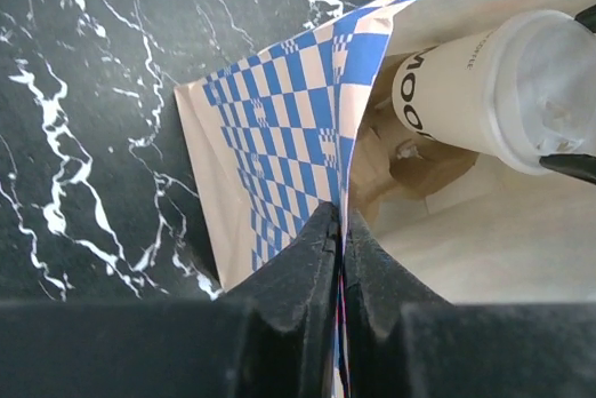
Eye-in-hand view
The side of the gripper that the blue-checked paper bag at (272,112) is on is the left.
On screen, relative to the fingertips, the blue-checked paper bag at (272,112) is higher.
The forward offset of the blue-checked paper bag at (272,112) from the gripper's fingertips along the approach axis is 0.047 metres.
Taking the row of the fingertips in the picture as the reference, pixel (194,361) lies below it.
